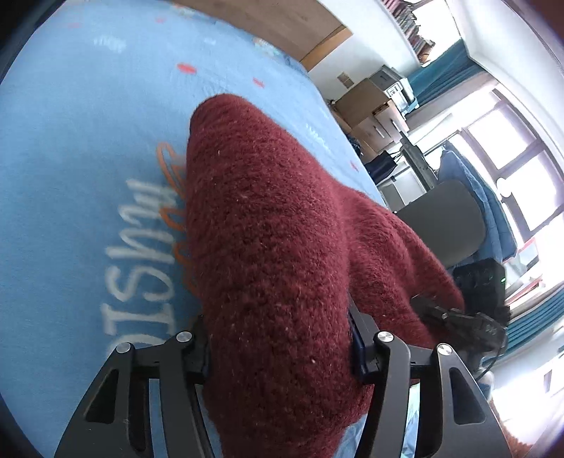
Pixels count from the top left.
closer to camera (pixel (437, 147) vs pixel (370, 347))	pixel (370, 347)
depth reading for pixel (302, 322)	72 mm
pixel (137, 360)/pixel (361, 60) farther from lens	pixel (361, 60)
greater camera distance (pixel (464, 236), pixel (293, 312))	pixel (464, 236)
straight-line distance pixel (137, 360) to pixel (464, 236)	1185 mm
